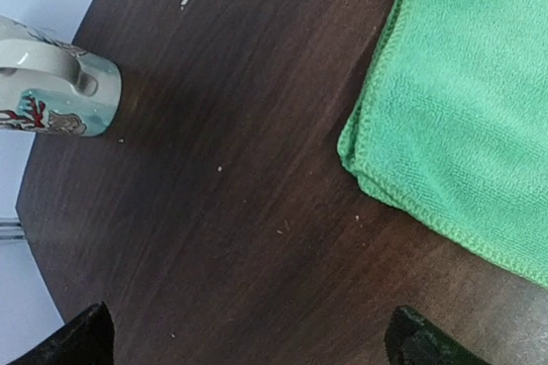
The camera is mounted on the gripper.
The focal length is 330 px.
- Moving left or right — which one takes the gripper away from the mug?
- right
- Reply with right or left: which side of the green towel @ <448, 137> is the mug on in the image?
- left
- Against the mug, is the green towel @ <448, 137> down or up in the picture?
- down
